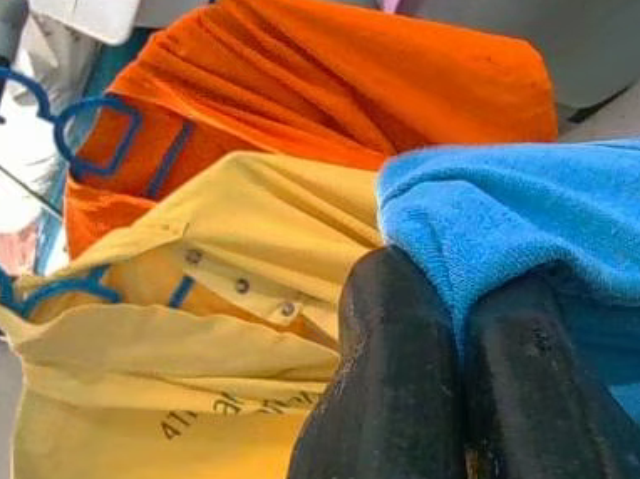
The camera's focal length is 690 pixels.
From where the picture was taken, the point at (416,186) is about 3.9 inches away.
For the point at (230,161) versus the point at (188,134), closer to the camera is the point at (230,161).
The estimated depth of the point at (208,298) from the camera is 22.6 inches.
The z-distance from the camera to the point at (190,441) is 23.8 inches.
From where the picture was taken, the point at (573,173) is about 4.1 inches away.
